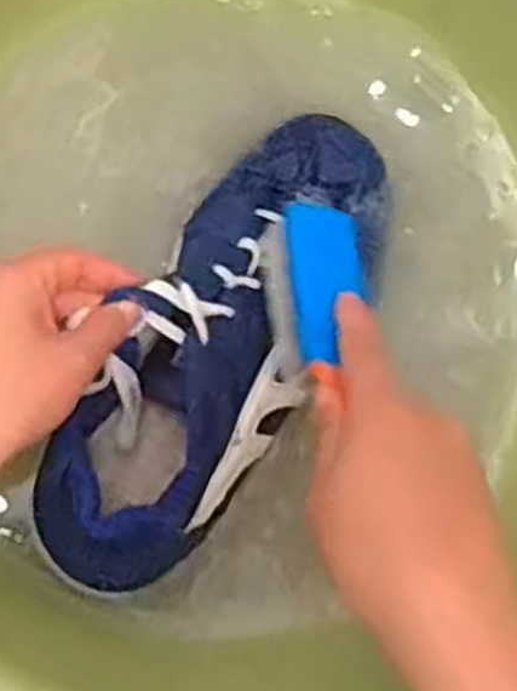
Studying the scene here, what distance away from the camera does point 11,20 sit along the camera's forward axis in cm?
45.6

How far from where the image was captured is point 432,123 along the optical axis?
1.738ft

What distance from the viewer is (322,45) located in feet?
1.70

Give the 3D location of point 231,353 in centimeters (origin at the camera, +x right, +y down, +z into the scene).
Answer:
(-1.4, 0.2, 47.1)

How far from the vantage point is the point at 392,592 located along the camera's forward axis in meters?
0.35

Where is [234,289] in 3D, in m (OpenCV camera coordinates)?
(-0.013, -0.028, 0.476)

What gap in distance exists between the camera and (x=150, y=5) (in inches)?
19.32

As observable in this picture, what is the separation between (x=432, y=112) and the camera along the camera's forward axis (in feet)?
1.73

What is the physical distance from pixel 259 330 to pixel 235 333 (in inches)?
0.55

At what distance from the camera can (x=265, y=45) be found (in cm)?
51.6

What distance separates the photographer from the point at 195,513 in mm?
444

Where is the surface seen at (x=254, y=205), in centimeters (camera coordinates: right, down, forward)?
(-0.2, -7.3, 50.2)

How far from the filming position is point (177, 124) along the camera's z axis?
522 millimetres
